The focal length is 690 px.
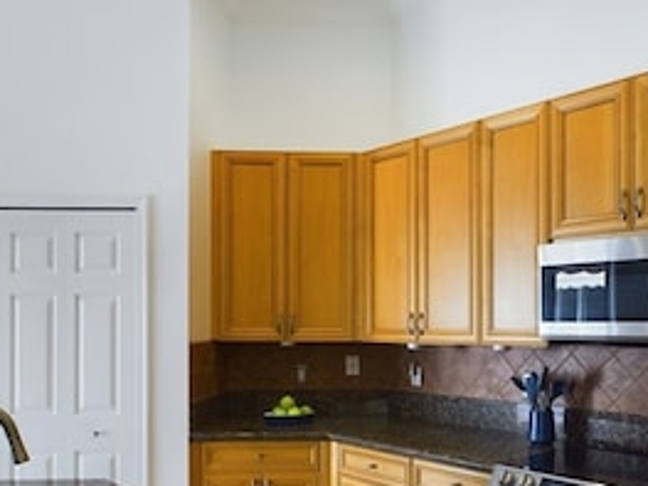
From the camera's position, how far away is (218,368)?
161 inches

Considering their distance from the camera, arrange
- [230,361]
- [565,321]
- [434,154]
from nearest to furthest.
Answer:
[565,321], [434,154], [230,361]

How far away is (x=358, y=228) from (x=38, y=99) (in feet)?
5.44

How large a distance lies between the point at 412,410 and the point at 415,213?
3.81 feet

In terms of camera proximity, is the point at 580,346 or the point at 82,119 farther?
the point at 82,119

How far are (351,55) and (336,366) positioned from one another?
6.03 ft

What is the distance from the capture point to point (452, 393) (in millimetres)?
3628

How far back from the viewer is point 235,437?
3486 millimetres

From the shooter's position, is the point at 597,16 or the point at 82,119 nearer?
the point at 597,16

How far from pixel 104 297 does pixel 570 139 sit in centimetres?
231

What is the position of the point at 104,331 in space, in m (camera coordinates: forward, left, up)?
(3.56, 1.02, -0.45)

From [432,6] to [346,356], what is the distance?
205 centimetres

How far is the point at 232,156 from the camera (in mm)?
3960

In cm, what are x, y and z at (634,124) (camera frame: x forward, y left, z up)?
(251, -118, 45)

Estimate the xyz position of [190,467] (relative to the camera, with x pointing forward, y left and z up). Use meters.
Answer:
(3.49, 0.63, -1.11)

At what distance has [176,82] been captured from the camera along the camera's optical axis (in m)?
3.71

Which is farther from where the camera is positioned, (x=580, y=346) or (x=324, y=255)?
(x=324, y=255)

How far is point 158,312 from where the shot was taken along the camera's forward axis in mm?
3565

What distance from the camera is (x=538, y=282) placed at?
2.83 meters

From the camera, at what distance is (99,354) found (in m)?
3.54

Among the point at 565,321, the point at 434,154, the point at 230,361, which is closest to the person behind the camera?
the point at 565,321

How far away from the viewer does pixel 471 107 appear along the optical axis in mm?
3667

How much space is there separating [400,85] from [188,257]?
158 centimetres
